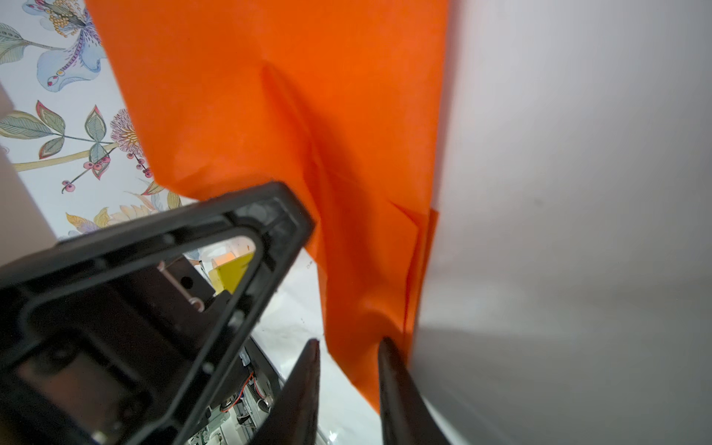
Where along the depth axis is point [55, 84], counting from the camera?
428 millimetres
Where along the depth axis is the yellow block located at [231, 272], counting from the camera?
183 millimetres
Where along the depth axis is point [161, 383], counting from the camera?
70 millimetres
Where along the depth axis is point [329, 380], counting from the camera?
155 millimetres
